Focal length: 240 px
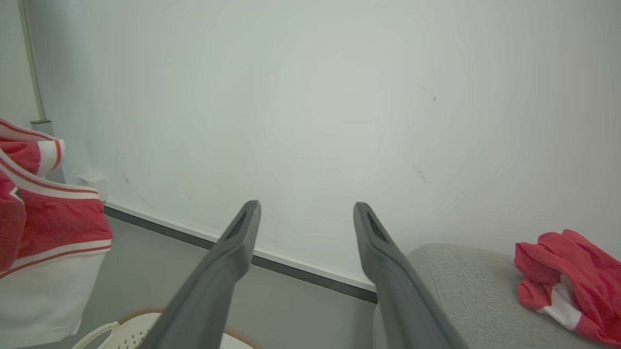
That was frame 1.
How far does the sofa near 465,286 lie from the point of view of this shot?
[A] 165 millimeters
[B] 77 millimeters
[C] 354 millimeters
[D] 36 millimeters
C

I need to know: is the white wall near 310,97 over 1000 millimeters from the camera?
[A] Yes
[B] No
B

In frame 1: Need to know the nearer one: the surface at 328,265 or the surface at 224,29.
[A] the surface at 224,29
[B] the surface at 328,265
A

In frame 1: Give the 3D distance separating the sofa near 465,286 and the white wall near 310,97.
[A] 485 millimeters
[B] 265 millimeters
A

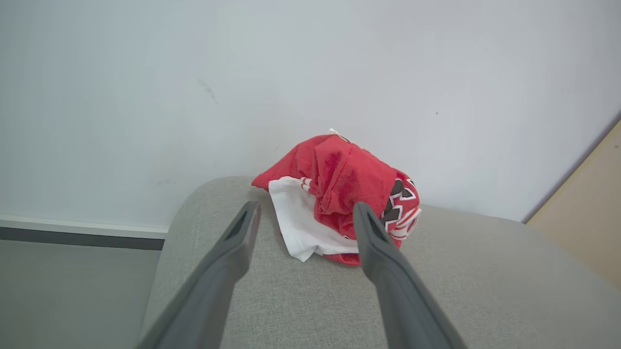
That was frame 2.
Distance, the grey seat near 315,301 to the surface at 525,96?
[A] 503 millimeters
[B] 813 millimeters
B

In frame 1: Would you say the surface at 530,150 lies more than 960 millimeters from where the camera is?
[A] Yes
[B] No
B

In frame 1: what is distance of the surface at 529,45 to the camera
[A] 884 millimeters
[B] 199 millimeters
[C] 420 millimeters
C

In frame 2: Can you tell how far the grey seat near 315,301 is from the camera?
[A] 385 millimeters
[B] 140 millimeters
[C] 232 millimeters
C

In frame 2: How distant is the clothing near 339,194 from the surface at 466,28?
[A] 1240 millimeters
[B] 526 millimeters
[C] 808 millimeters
B

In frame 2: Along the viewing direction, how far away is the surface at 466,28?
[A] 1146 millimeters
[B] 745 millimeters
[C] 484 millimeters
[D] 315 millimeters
C

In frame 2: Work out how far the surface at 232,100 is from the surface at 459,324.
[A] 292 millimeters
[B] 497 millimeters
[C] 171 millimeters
B

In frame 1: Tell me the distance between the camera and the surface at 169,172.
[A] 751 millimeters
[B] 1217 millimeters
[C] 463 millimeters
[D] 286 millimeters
A

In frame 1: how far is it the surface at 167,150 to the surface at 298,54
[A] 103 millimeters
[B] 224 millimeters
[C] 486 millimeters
C

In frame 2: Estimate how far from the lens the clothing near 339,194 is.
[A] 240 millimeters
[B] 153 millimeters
A

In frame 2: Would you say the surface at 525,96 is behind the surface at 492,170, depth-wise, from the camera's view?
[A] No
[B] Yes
A

